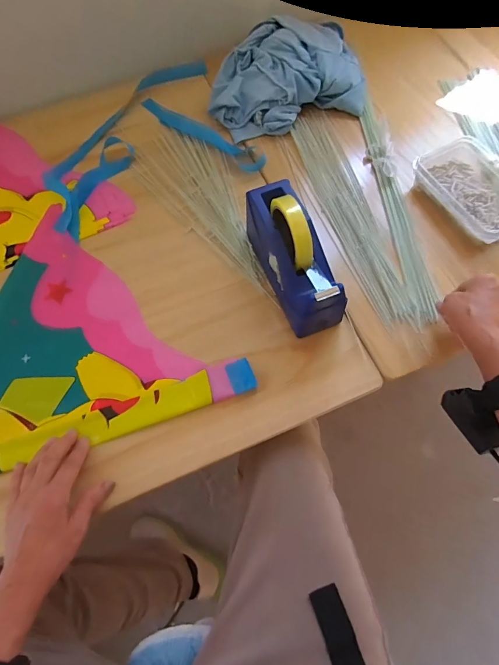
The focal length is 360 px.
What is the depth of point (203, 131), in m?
0.66
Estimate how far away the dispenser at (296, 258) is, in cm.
49.4
